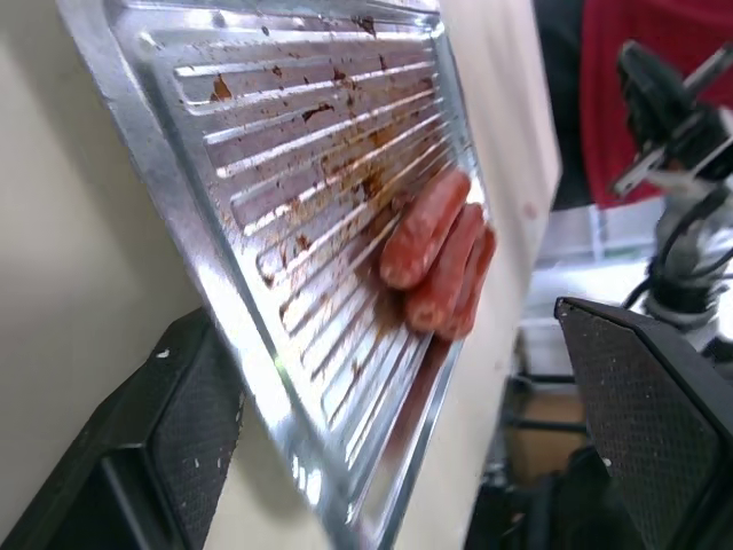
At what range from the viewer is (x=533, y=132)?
0.418m

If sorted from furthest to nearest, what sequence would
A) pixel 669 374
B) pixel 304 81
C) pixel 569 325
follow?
pixel 304 81, pixel 569 325, pixel 669 374

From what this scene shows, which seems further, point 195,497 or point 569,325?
point 569,325

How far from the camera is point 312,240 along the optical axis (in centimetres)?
12.4

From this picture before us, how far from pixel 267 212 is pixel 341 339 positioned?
44 millimetres

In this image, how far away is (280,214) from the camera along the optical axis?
0.372 feet

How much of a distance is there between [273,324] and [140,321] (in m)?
0.033

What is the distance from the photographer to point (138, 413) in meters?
0.062

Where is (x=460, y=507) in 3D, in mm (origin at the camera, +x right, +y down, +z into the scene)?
(42, 103, 201)

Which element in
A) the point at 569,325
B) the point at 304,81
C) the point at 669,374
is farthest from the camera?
the point at 304,81

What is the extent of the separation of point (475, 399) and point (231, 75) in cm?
18.4

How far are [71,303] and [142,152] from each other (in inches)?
1.07

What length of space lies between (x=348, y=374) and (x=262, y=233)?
0.050 metres

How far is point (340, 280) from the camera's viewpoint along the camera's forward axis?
0.135m

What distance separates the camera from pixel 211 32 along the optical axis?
9.8 centimetres

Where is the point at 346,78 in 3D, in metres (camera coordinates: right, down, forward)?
(-0.007, -0.066, 0.149)

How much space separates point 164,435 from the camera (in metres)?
0.061

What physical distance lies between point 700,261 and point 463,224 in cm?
31.2

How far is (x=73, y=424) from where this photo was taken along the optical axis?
0.220ft

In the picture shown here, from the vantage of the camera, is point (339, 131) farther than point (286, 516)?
Yes

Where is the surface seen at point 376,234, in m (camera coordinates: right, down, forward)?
(0.003, -0.015, 0.157)

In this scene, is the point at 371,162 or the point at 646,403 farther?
the point at 371,162

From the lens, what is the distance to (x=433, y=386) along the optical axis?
0.176 meters
